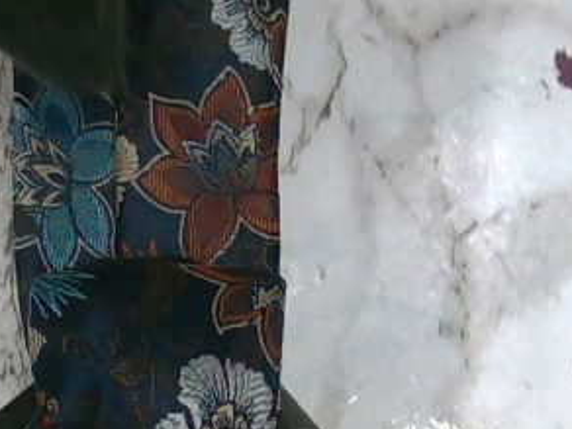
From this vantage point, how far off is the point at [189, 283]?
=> 114mm
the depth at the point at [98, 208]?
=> 114mm
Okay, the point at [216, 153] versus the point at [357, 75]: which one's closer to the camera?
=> the point at [216, 153]
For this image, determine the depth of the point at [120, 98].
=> 114mm
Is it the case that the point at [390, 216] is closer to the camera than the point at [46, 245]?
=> no
